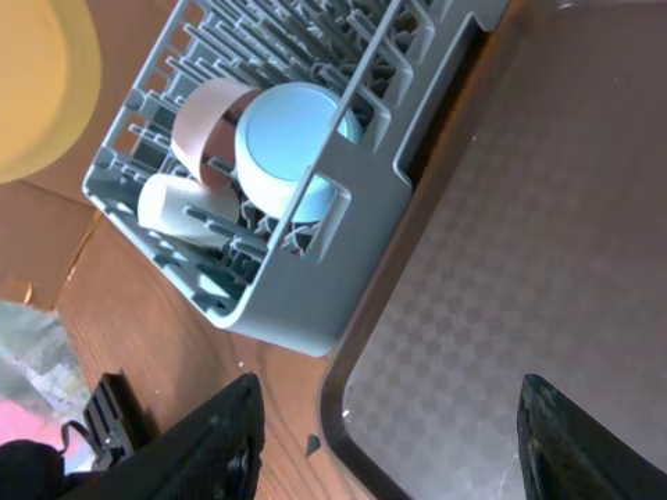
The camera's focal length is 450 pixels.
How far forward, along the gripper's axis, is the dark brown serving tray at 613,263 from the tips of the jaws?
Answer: ~6.8 inches
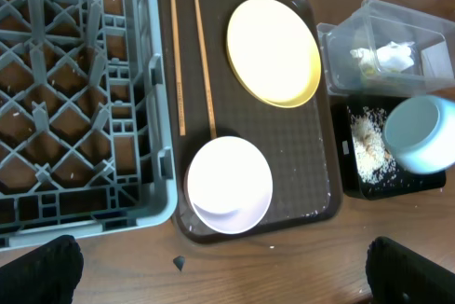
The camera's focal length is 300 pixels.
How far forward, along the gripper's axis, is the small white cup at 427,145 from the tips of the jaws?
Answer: ~11.4 inches
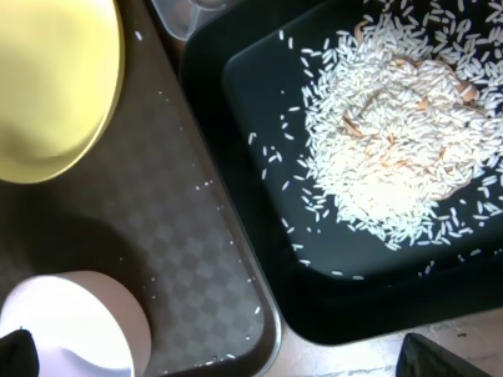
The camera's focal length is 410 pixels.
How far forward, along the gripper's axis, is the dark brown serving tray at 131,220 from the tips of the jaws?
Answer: ~7.9 inches
